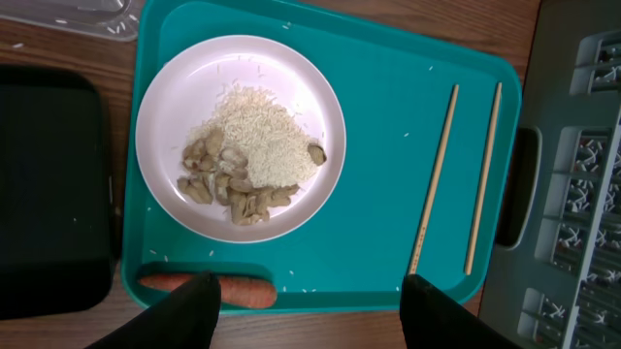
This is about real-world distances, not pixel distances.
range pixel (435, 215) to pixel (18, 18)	432 mm
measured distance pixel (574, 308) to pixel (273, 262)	317 mm
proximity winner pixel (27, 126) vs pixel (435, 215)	Pixel (27, 126)
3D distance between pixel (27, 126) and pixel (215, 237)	175 mm
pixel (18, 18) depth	241 mm
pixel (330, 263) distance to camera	347 mm
